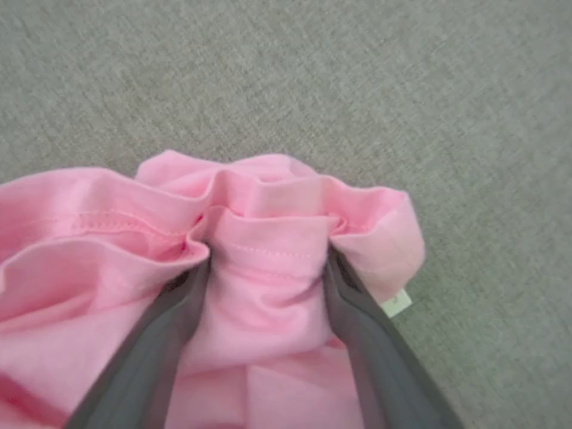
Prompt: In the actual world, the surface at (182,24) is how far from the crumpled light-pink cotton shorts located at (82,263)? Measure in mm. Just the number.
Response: 82

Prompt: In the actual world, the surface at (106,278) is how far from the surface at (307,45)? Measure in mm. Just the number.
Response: 98

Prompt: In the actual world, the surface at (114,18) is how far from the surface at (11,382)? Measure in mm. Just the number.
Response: 113

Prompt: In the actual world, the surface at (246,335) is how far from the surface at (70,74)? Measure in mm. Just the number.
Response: 101

